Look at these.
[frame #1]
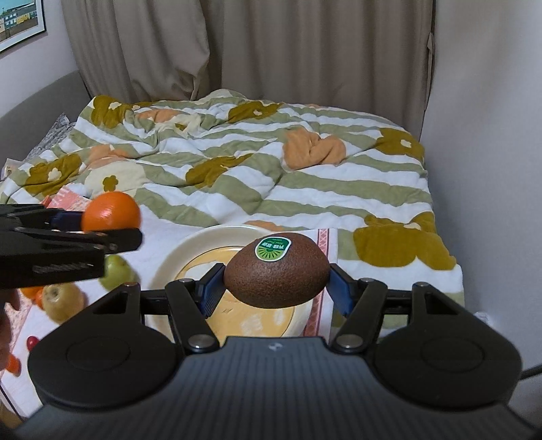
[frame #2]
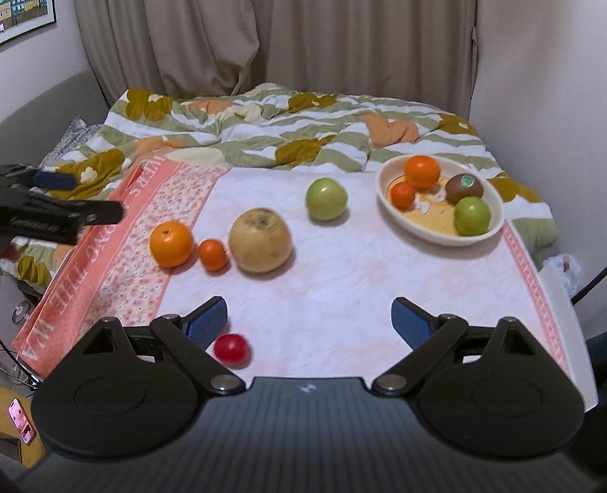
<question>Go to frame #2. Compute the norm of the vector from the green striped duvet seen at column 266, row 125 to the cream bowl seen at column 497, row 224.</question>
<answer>90.7 cm.</answer>
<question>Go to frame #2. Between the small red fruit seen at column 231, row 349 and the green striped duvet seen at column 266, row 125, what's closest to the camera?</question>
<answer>The small red fruit.</answer>
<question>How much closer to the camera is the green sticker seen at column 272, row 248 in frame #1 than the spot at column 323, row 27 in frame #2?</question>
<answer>100.9 cm.</answer>
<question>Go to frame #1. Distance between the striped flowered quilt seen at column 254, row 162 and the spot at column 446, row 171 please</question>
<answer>73.6 cm.</answer>
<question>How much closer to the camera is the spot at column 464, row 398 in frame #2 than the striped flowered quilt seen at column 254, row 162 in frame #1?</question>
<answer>71.0 cm.</answer>
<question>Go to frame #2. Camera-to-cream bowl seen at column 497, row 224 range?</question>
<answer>32.0 cm.</answer>
